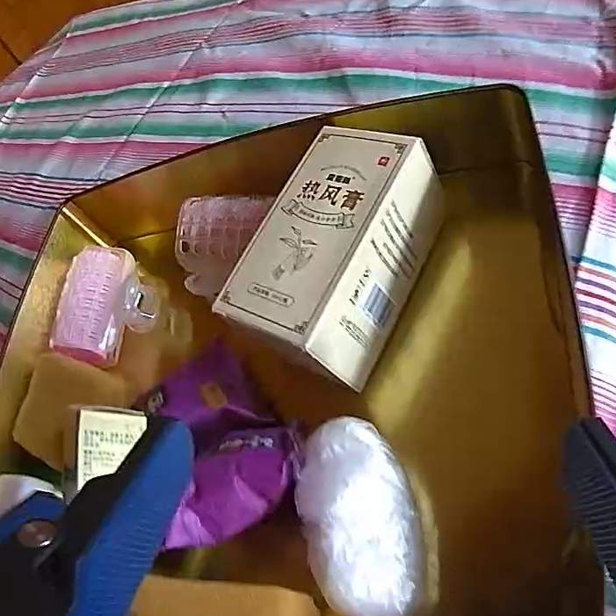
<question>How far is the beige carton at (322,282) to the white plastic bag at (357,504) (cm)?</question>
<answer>8.0 cm</answer>
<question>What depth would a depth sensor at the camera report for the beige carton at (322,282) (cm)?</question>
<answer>19.6 cm</answer>
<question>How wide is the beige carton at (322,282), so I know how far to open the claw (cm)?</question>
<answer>6.8 cm</answer>
